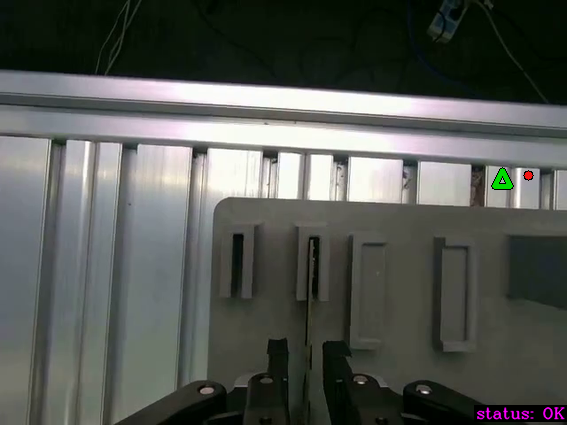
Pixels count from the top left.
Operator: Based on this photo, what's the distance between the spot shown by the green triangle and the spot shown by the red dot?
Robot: 15 mm
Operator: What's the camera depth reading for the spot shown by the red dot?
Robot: 200 mm
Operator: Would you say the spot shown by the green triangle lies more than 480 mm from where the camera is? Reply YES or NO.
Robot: NO
